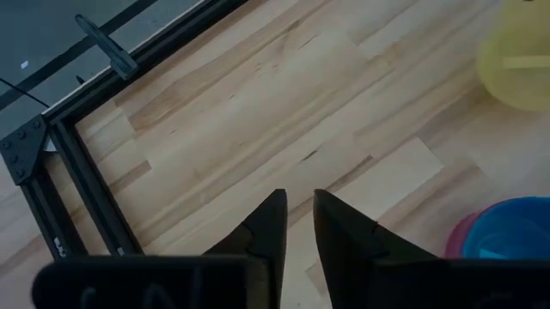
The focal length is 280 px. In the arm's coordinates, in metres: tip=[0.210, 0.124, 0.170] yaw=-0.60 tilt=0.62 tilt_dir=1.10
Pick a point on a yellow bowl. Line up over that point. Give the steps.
Yellow bowl: at (514, 50)
Where the gripper would land: (304, 222)
Error right in the image: about 0.213 m
Error up in the image: about 0.163 m
Image right, in the arm's axes = (cos(yaw), sin(yaw)) = (cos(-0.60), sin(-0.60)) = (0.825, -0.565)
Image up, in the arm's axes = (-sin(yaw), cos(yaw)) = (0.565, 0.825)
Move = error right * image right + error up * image up = 0.213 * (0.825, -0.565) + 0.163 * (0.565, 0.825) = (0.268, 0.014) m
New position = tip + move = (0.210, 0.124) + (0.268, 0.014) = (0.478, 0.138) m
Distance to move = sqrt(0.268^2 + 0.014^2) = 0.268 m
Lined up before the move (within 0.02 m)? 0.268 >= 0.02, so no
